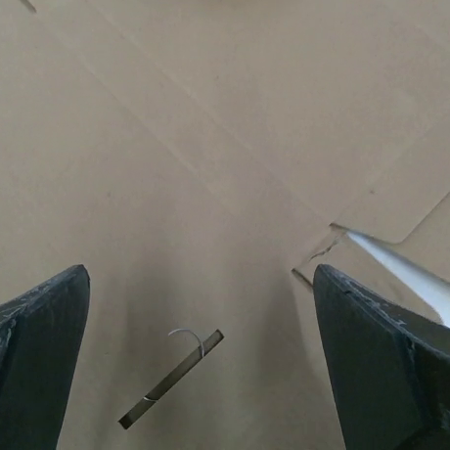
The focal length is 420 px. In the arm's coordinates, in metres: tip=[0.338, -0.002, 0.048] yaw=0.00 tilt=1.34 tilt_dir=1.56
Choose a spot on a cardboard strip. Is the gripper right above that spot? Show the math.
Cardboard strip: at (200, 352)
Where the gripper would land: (201, 299)
Gap right in the picture ≈ 0.000 m
Gap up in the picture ≈ -0.022 m
Picture right, in the arm's axes = (cos(yaw), sin(yaw)) = (cos(0.00), sin(0.00)) = (1.000, 0.000)
Picture up, in the arm's axes = (-sin(yaw), cos(yaw)) = (0.000, 1.000)
Move = gap right × picture right + gap up × picture up = 0.000 × (1.000, 0.000) + (-0.022) × (0.000, 1.000) = (0.000, -0.022) m
Target = tip + move = (0.338, -0.002) + (0.000, -0.022) = (0.338, -0.024) m
Distance to move = √(0.000² + (-0.022)²) = 0.022 m
Lined up (within 0.02 m)? 0.022 ≥ 0.02, so no
